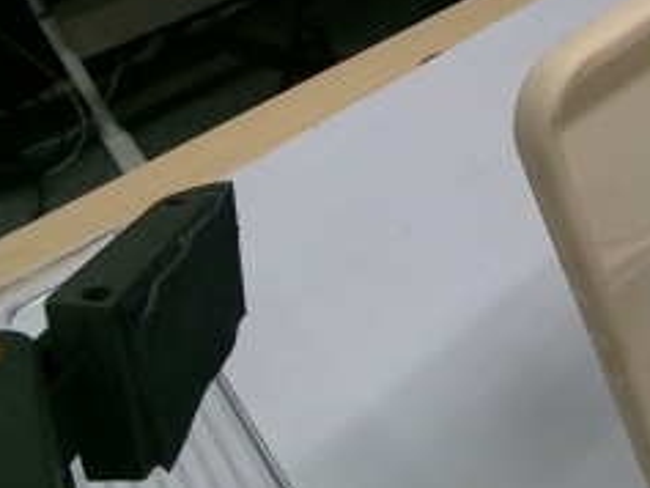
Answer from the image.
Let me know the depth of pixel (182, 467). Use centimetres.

Pixel (182, 467) is at a depth of 29.7cm.

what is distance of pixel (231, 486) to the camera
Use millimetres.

Pixel (231, 486) sits 283mm from the camera.

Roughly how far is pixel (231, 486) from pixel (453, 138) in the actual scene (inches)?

The straight-line distance between pixel (231, 486) and pixel (453, 138) is 10.4in.

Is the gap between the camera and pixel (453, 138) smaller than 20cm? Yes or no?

No.

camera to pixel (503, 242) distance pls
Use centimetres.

The camera is separated from pixel (503, 242) by 34.1cm.

